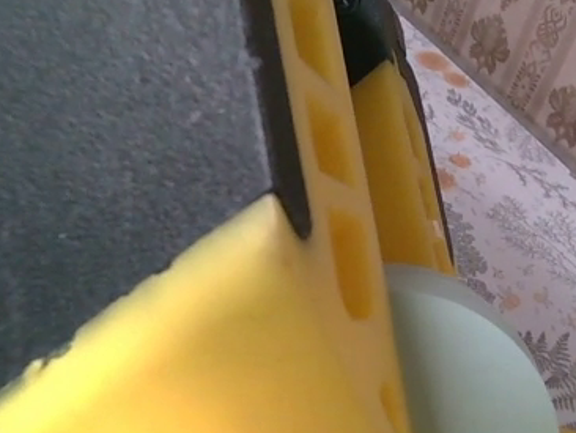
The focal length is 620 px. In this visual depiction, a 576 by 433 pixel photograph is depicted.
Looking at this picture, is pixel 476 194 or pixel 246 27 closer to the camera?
pixel 246 27

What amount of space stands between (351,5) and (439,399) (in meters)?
0.078

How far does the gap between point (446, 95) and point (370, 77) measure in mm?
580

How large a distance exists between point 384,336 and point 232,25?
32 millimetres

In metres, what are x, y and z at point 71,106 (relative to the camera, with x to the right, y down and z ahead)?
(-0.018, -0.009, 0.054)

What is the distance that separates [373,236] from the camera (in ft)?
0.209

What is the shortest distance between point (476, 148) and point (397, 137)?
0.527 m

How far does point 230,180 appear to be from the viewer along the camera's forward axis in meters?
0.047

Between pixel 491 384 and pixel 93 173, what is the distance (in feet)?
0.143

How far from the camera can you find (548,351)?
0.441m

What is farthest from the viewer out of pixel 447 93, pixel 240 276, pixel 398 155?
pixel 447 93

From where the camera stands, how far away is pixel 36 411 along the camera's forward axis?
5.2 cm

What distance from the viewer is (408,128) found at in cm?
11.1

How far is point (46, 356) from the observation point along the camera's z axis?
0.052m

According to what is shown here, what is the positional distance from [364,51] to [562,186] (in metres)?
0.527

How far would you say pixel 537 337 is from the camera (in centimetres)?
45.0

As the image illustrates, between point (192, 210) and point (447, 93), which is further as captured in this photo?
point (447, 93)

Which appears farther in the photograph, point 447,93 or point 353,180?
point 447,93

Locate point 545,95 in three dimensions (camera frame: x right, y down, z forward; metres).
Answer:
(0.286, -0.135, 0.654)

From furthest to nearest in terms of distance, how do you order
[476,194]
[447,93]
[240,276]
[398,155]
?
[447,93]
[476,194]
[398,155]
[240,276]

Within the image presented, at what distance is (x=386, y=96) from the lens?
11.1cm

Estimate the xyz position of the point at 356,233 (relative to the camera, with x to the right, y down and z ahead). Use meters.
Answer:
(0.007, 0.002, 0.060)

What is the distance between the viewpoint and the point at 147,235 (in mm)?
49
